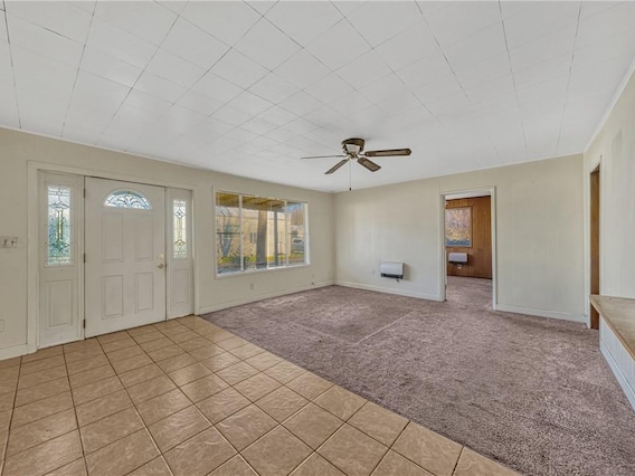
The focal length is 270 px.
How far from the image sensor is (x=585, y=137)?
362 centimetres

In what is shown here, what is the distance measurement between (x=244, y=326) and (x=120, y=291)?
178 centimetres

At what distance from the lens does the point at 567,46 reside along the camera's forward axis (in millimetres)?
1848

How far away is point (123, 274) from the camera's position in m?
3.72

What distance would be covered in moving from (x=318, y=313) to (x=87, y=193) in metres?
3.71

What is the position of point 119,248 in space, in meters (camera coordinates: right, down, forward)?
(-2.76, 0.15, 3.68)

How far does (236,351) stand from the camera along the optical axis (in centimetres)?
306

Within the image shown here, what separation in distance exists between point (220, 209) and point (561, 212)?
18.2ft

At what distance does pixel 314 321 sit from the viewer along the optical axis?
13.8ft

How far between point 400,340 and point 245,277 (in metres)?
3.07

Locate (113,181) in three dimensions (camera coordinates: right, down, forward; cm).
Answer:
(-282, -77, 364)

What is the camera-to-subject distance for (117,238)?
3674 mm

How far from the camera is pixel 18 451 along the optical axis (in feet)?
5.25

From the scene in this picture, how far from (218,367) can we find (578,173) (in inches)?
219

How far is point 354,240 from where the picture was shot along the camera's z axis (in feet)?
22.8

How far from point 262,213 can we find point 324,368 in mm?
3753

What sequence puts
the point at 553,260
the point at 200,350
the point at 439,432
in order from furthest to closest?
1. the point at 553,260
2. the point at 200,350
3. the point at 439,432

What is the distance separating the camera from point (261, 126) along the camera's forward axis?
294 cm

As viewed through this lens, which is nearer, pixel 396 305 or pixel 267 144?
pixel 267 144

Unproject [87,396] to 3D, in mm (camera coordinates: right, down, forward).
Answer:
(-1903, 1307, 2178)

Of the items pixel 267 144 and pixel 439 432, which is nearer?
pixel 439 432

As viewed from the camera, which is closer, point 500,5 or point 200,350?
point 500,5

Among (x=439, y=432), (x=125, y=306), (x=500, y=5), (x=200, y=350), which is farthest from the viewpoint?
(x=125, y=306)
